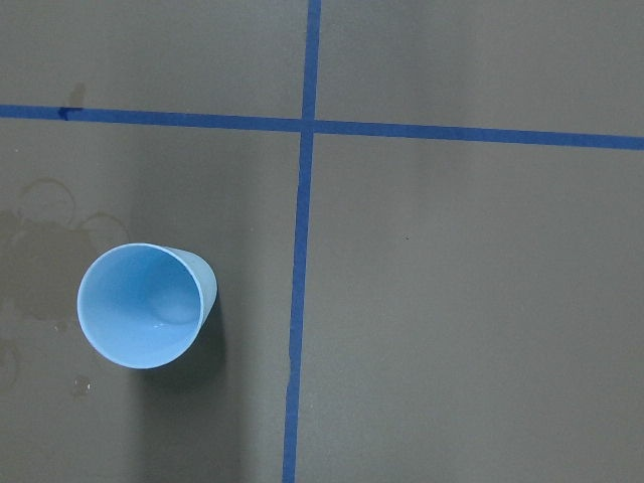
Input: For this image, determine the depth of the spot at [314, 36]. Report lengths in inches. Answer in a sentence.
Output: The camera sees the spot at [314, 36] at a depth of 14 in.
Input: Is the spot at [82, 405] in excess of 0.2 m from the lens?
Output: Yes.
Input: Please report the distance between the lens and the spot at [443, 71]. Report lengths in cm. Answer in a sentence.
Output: The camera sees the spot at [443, 71] at a depth of 36 cm.
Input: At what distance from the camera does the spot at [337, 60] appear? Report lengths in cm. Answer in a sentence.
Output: The spot at [337, 60] has a depth from the camera of 36 cm.
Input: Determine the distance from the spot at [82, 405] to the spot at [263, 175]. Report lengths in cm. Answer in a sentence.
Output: In the real scene, the spot at [82, 405] and the spot at [263, 175] are separated by 23 cm, point to point.
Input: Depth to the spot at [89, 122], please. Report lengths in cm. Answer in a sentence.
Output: The spot at [89, 122] appears at a camera distance of 36 cm.
